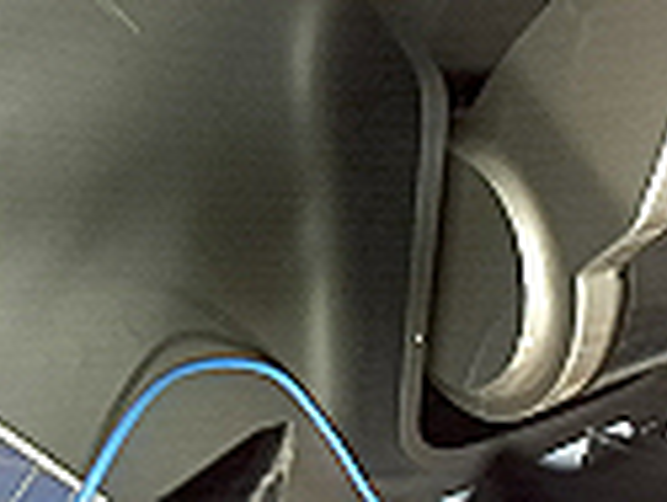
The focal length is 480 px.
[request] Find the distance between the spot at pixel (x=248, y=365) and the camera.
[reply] around 7.8 inches
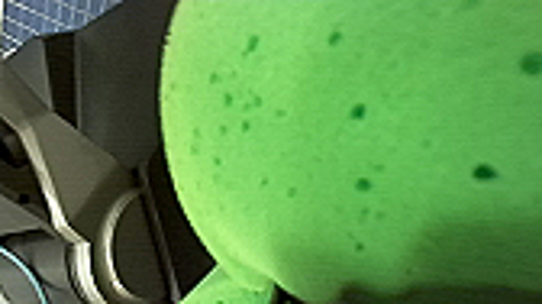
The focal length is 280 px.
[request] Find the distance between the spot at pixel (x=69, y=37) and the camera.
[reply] around 16.4 inches
